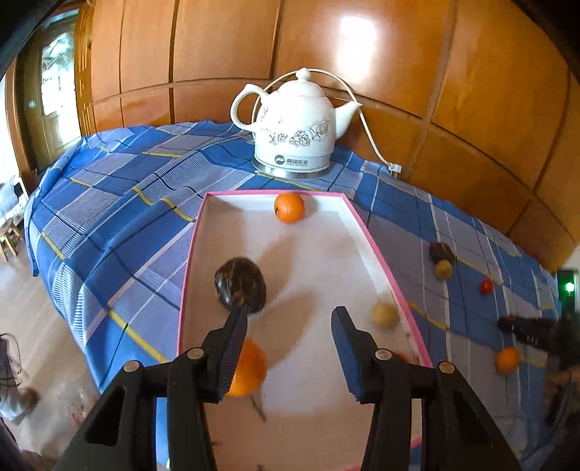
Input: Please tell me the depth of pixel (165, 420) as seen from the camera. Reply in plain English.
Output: 115 mm or so.
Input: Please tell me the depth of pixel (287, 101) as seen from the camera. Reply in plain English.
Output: 300 mm or so.
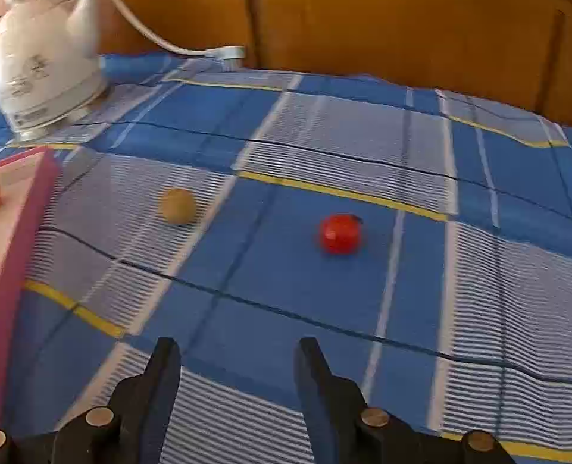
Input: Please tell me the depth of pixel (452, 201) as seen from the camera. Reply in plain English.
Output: 263 mm or so.
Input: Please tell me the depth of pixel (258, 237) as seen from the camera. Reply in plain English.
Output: 243 mm or so.
